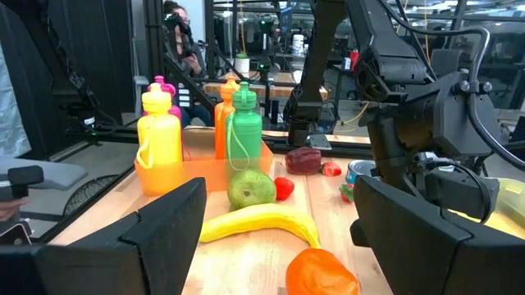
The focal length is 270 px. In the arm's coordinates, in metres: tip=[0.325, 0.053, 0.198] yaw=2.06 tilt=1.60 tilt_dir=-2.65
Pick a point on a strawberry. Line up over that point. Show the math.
Strawberry: pixel (285, 185)
Going straight down, the gripper lands: below the image
Gap right in the image ≈ 0.032 m
Gap up in the image ≈ 0.342 m
Image right, in the arm's axes = (cos(yaw), sin(yaw)) = (cos(2.06), sin(2.06)) = (-0.470, 0.883)
Image up, in the arm's axes = (-sin(yaw), cos(yaw)) = (-0.883, -0.470)
Move = gap right · image right + gap up · image up = 0.032 · (-0.470, 0.883) + 0.342 · (-0.883, -0.470) = (-0.317, -0.132) m
New position = tip + move = (0.325, 0.053) + (-0.317, -0.132) = (0.008, -0.079) m
Length of the move = √((-0.317)² + (-0.132)²) = 0.343 m
Lined up before the move (within 0.02 m)? 0.343 ≥ 0.02, so no
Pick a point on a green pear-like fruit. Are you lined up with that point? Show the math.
Green pear-like fruit: pixel (252, 191)
Going straight down, the gripper lands: below the image
Gap right in the image ≈ -0.026 m
Gap up in the image ≈ 0.277 m
Image right, in the arm's axes = (cos(yaw), sin(yaw)) = (cos(2.06), sin(2.06)) = (-0.470, 0.883)
Image up, in the arm's axes = (-sin(yaw), cos(yaw)) = (-0.883, -0.470)
Move = gap right · image right + gap up · image up = -0.026 · (-0.470, 0.883) + 0.277 · (-0.883, -0.470) = (-0.232, -0.153) m
New position = tip + move = (0.325, 0.053) + (-0.232, -0.153) = (0.093, -0.100) m
Length of the move = √((-0.232)² + (-0.153)²) = 0.278 m
Lined up (within 0.02 m)? 0.278 ≥ 0.02, so no
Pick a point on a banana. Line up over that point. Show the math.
Banana: pixel (257, 217)
Going straight down, the gripper lands: below the image
Gap right in the image ≈ -0.017 m
Gap up in the image ≈ 0.241 m
Image right, in the arm's axes = (cos(yaw), sin(yaw)) = (cos(2.06), sin(2.06)) = (-0.470, 0.883)
Image up, in the arm's axes = (-sin(yaw), cos(yaw)) = (-0.883, -0.470)
Move = gap right · image right + gap up · image up = -0.017 · (-0.470, 0.883) + 0.241 · (-0.883, -0.470) = (-0.205, -0.128) m
New position = tip + move = (0.325, 0.053) + (-0.205, -0.128) = (0.120, -0.075) m
Length of the move = √((-0.205)² + (-0.128)²) = 0.242 m
Lined up before the move (within 0.02 m)? 0.242 ≥ 0.02, so no
